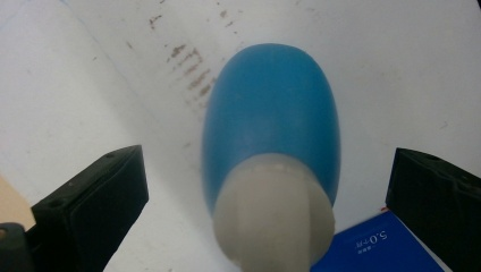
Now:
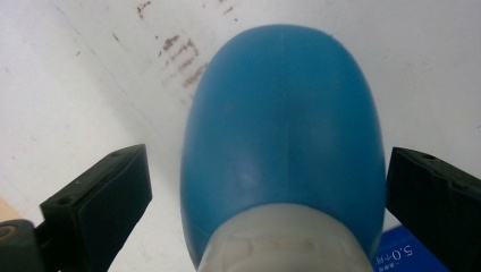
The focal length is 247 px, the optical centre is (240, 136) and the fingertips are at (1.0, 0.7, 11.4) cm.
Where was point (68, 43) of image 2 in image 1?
[87, 49]
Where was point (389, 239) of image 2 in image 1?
[369, 227]
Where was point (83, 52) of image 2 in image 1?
[99, 57]
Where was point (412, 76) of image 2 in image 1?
[385, 83]
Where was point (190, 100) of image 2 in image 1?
[193, 101]
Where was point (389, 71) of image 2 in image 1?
[366, 79]
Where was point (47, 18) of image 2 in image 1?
[69, 27]
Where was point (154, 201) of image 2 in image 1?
[151, 202]
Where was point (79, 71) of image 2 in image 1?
[95, 74]
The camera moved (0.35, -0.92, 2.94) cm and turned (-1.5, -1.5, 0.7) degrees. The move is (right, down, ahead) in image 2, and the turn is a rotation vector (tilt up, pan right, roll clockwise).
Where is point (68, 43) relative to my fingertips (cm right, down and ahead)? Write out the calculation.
Match in image 1: (87, 49)
Lens distortion: small
Corrected for the turn = (87, 49) rotated by (1.5, 1.5, -0.7) degrees = (93, 45)
Parallax in x = 93 - 68 = 25 px
Pixels from centre = 93 - 240 = -147 px
Depth = (focal length · move right - pixels from centre · move ahead) / parallax = (247 · 0.35 - (-147) · 2.94) / 25 = (86.45 - (-432.18)) / 25 = 518.63 / 25 = 20.7 cm
Right of the camera ≈ -14.6 cm
Down from the camera ≈ -7.9 cm
Offset = (right, down, depth) - fingertips = (-14.6, -7.9, 20.7) - (1.0, 0.7, 11.4) = (-15.6, -8.6, 9.3) cm
Would the fingertips close on that exact spot? no
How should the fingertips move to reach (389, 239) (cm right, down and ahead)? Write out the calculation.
Match in image 1: (369, 227)
Lens distortion: small
Corrected for the turn = (369, 227) rotated by (1.5, 1.5, -0.7) degrees = (377, 219)
Parallax in y = 219 - 239 = -20 px
Pixels from centre = 219 - 136 = 83 px
Depth = (focal length · move down - pixels from centre · move ahead) / parallax = (247 · (-0.92) - 83 · 2.94) / (-20) = (-227.24 - 244.02) / (-20) = -471.26 / (-20) = 23.6 cm
Right of the camera ≈ 14.4 cm
Down from the camera ≈ 10.0 cm
Offset = (right, down, depth) - fingertips = (14.4, 10.0, 23.6) - (1.0, 0.7, 11.4) = (13.4, 9.3, 12.2) cm
Would the fingertips close on that exact spot? no
